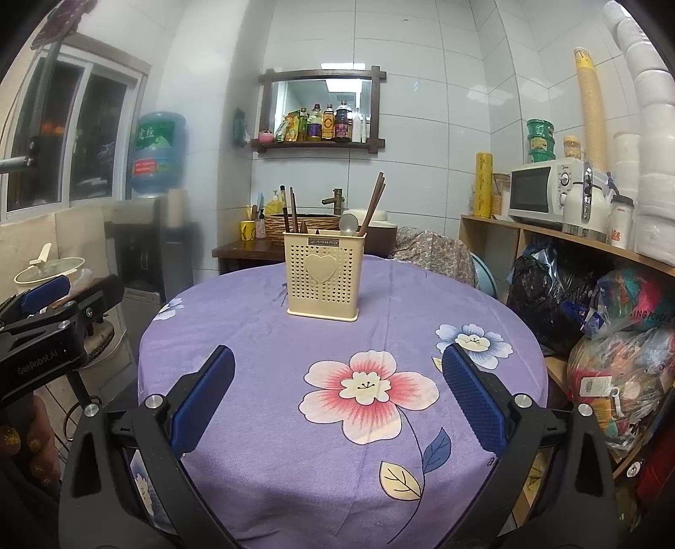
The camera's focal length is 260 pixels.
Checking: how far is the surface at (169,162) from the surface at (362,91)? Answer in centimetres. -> Looks like 113.5 centimetres.
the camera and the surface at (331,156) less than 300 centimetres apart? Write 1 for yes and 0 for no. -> 1
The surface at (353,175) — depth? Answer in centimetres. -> I'd estimate 140.7 centimetres.
